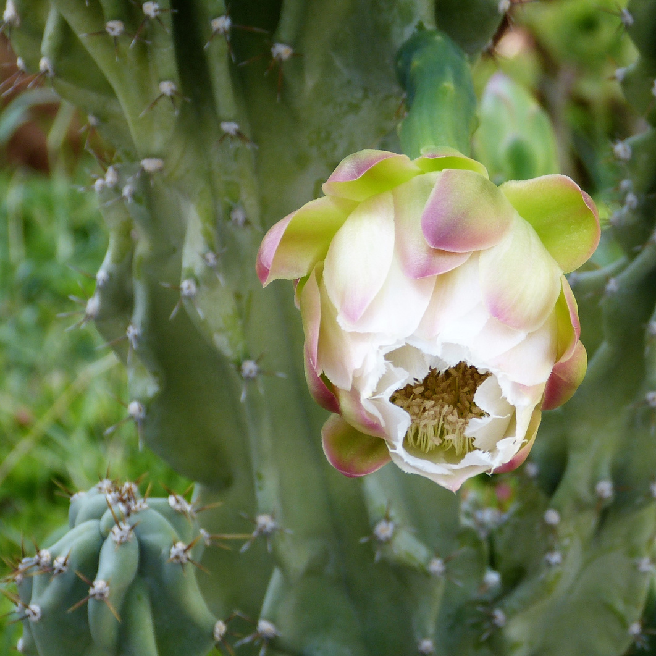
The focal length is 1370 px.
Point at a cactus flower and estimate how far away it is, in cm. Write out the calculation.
Position in the image: (433, 309)
Edge pixels: (425, 153), (451, 488)
Span in pixels = sqrt((451 - 425)^2 + (488 - 153)^2) = 336 px
Actual span ≈ 8.4 cm
Depth = focal length * actual span / span in pixels = 1370 * 8.4 / 336 = 34.2 cm
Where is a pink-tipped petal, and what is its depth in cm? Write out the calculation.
Position in the image: (361, 257)
Edge pixels: (341, 315), (383, 193)
Span in pixels = sqrt((383 - 341)^2 + (315 - 193)^2) = 129 px
Actual span ≈ 3.2 cm
Depth = focal length * actual span / span in pixels = 1370 * 3.2 / 129 = 34.0 cm
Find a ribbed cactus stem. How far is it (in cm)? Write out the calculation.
Position in the image: (435, 95)
Edge pixels: (428, 30), (440, 147)
Span in pixels = sqrt((440 - 428)^2 + (147 - 30)^2) = 118 px
Actual span ≈ 3.5 cm
Depth = focal length * actual span / span in pixels = 1370 * 3.5 / 118 = 40.6 cm
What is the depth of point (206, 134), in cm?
45.8
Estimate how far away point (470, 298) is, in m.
0.333
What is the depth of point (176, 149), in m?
0.450
